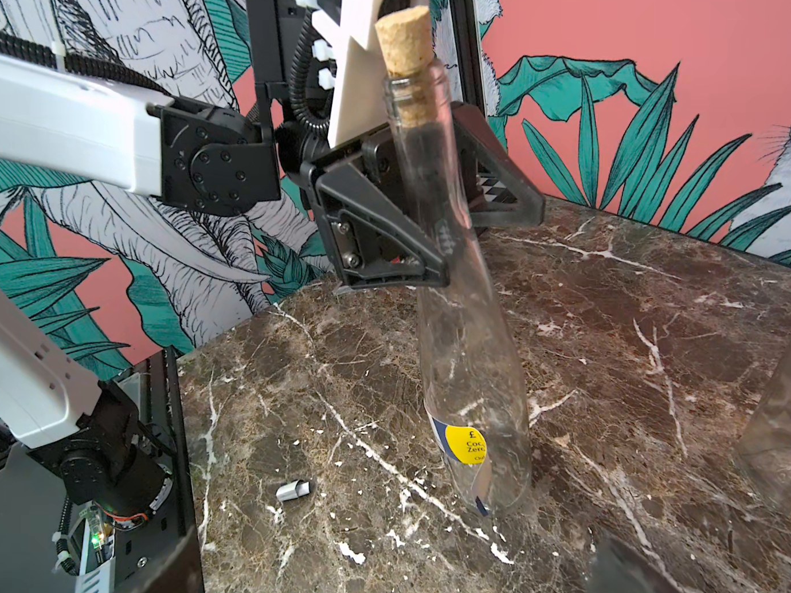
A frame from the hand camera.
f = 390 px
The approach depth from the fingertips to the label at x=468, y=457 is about 13.9 centimetres.
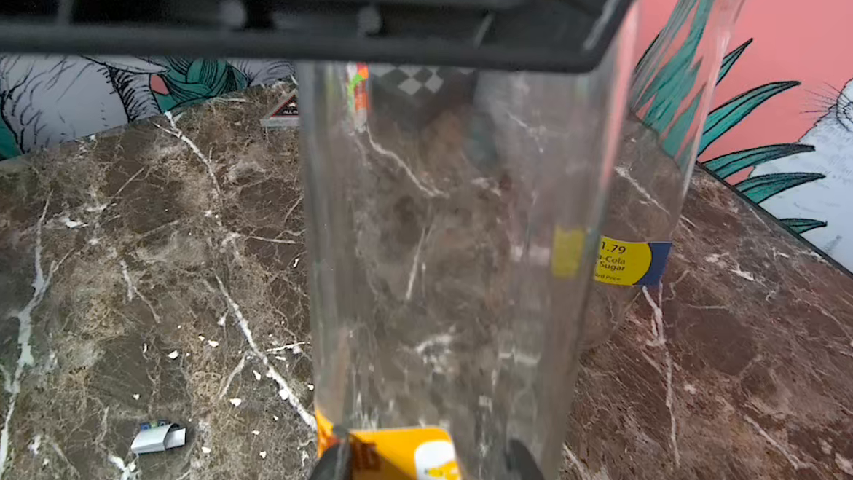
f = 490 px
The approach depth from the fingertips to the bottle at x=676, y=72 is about 20.1 centimetres.
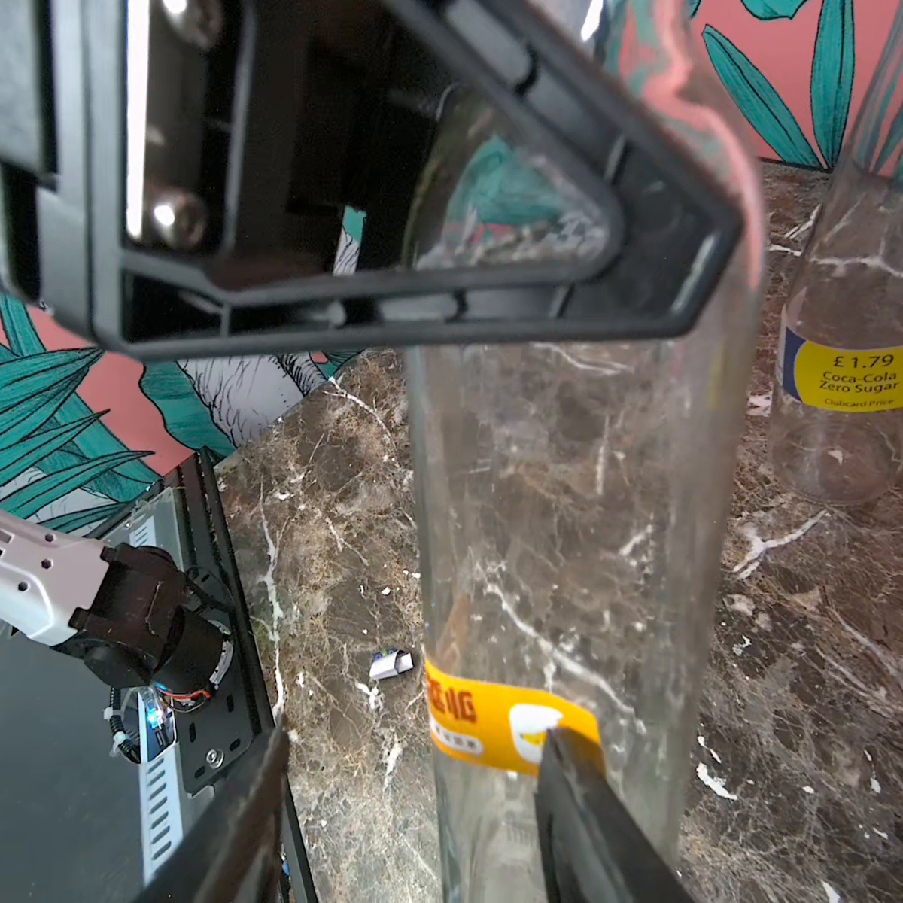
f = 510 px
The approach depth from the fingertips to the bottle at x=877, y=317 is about 17.5 centimetres.
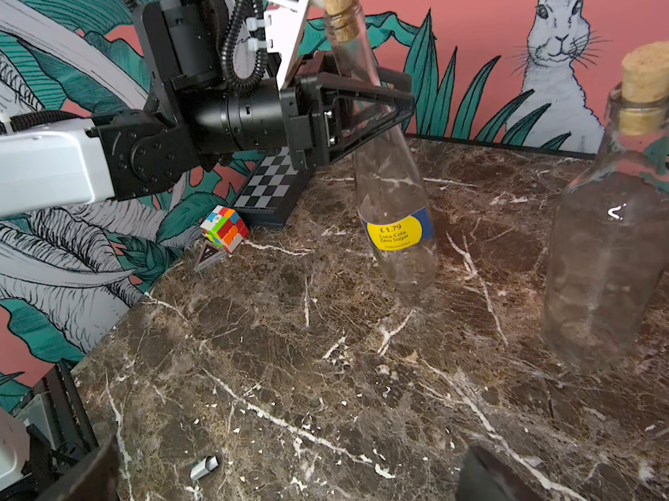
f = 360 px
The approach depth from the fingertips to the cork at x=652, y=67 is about 12.9 centimetres.
